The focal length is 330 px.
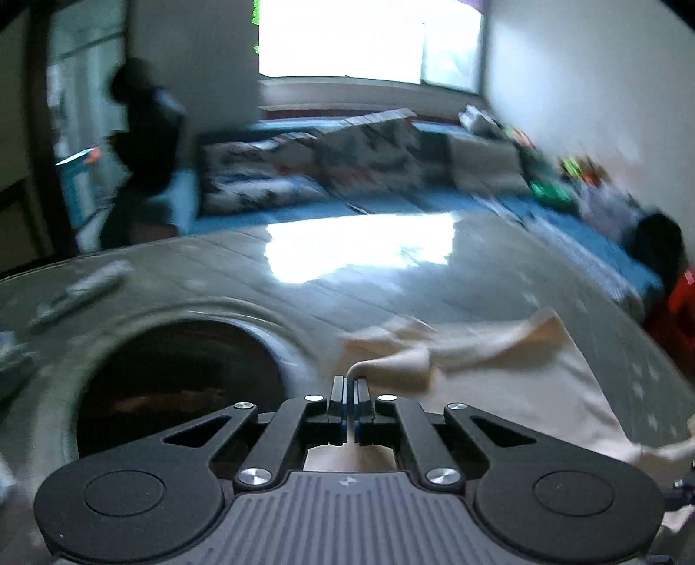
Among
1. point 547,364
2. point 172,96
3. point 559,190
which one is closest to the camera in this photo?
point 547,364

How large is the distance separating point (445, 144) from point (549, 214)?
0.81 m

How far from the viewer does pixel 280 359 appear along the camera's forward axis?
0.950 ft

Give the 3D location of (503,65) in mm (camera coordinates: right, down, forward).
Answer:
(1374, -2188, 2066)

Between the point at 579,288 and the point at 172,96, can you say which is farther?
the point at 172,96

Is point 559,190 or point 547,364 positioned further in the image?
point 559,190

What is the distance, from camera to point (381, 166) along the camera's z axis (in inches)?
67.37

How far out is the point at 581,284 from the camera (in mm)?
420

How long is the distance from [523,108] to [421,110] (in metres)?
0.90

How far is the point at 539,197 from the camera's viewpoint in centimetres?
173.2

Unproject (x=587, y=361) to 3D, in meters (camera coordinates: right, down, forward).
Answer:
(0.265, 0.061, 0.288)

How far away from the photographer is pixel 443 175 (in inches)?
76.67

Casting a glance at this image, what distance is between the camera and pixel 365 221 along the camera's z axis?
539mm

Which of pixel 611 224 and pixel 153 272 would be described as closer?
pixel 153 272

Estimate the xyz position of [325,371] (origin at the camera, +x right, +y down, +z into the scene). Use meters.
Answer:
(-0.023, 0.056, 0.276)

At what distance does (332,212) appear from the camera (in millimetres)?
1430

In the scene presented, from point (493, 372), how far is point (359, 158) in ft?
5.43

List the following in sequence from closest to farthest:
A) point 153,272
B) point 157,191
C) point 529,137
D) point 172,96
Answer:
point 153,272
point 157,191
point 172,96
point 529,137

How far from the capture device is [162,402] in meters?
0.24

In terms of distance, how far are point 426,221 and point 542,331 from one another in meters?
0.32

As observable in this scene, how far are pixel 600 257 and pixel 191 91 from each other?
2352 mm

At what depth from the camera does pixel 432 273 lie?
16.38 inches

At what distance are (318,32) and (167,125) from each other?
1859 mm
